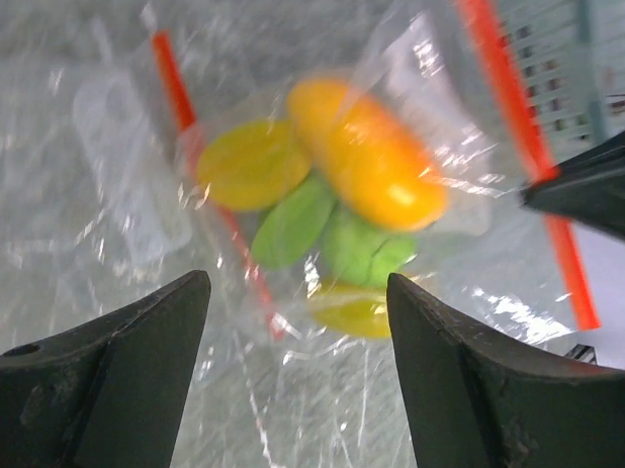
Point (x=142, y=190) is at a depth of 11.9 inches.
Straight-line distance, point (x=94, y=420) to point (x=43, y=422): 0.6 inches.
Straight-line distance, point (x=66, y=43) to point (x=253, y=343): 10.7 inches.
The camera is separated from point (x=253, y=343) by 13.8 inches.
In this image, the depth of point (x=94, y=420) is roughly 3.0 inches.
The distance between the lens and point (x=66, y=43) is 11.0 inches.
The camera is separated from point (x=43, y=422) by 2.5 inches.
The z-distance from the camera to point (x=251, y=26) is 14.2 inches.
